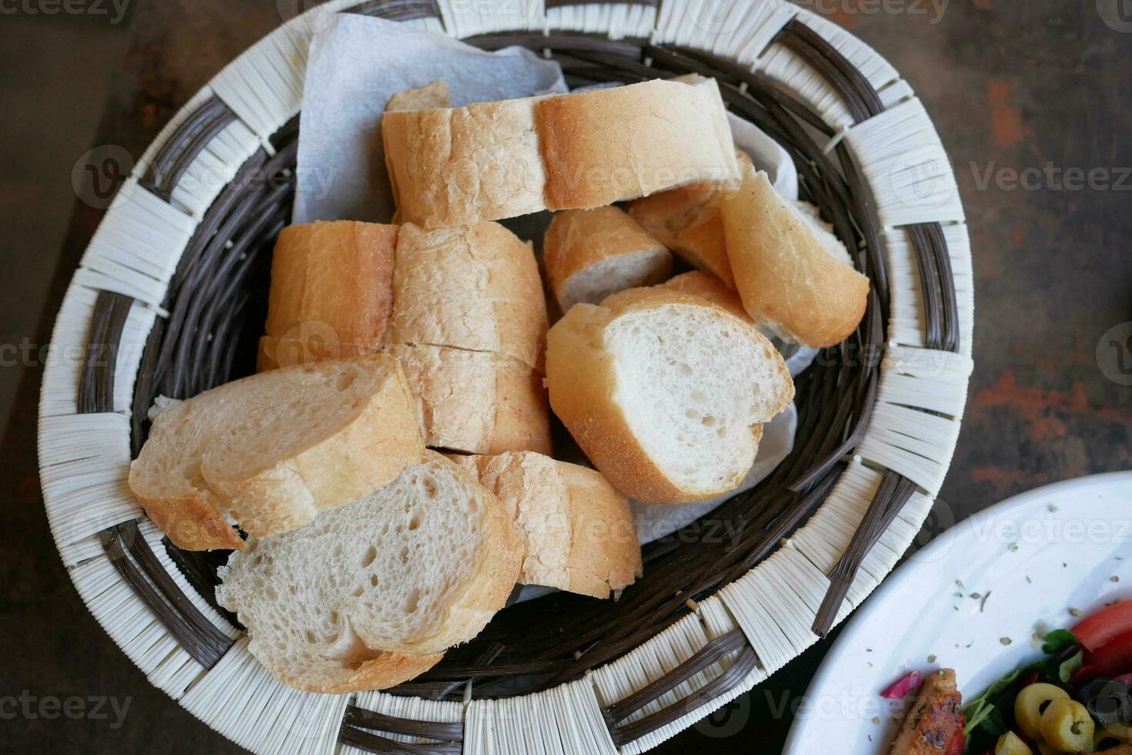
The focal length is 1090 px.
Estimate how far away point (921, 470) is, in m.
0.281
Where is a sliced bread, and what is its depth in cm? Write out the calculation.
Pixel: (555, 152)
Opposite edges: (388, 172), (728, 128)
Size in pixels = √((728 - 388)² + (172 - 128)²) = 343 px
Physical size ≈ 9.0 cm
Distance from the camera = focal length × physical size / size in pixels = 1090 × 9.0 / 343 = 28.6 cm
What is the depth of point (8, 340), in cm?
37.8
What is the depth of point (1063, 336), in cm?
36.2
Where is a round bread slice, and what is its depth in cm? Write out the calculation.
Pixel: (377, 581)
Opposite edges: (250, 635), (511, 525)
Size in pixels = √((511 - 250)² + (635 - 525)²) = 283 px
Physical size ≈ 7.1 cm
Distance from the camera = focal length × physical size / size in pixels = 1090 × 7.1 / 283 = 27.3 cm
